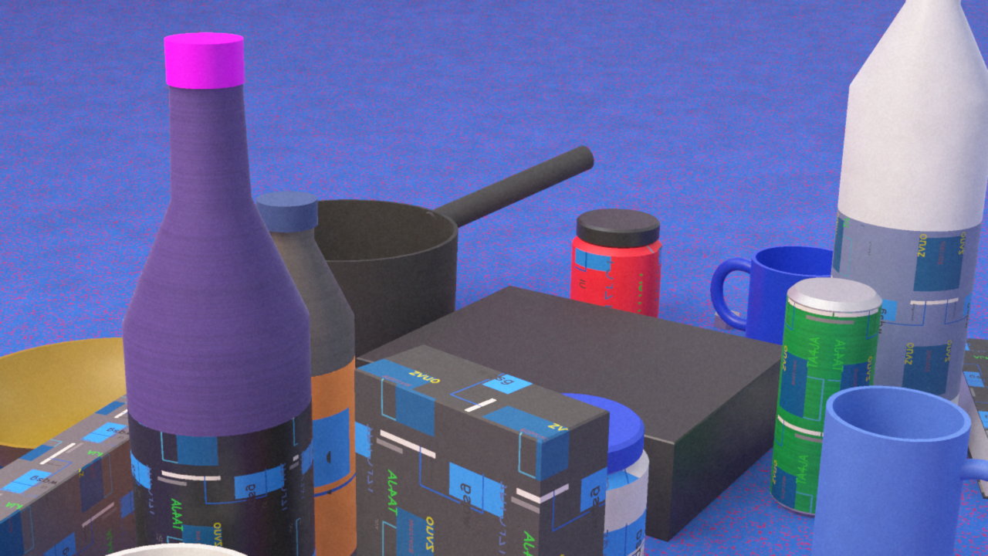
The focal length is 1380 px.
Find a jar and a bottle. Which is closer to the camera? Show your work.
Jar: pixel (617, 260), depth ≈ 104.0 cm
Bottle: pixel (218, 338), depth ≈ 53.3 cm
Compare the depths: 53.3 < 104.0
Closer to the camera: bottle
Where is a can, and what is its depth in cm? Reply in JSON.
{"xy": [815, 372], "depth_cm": 77.7}
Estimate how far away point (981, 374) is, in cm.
93.1
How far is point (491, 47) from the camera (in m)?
2.547
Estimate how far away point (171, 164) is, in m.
0.540
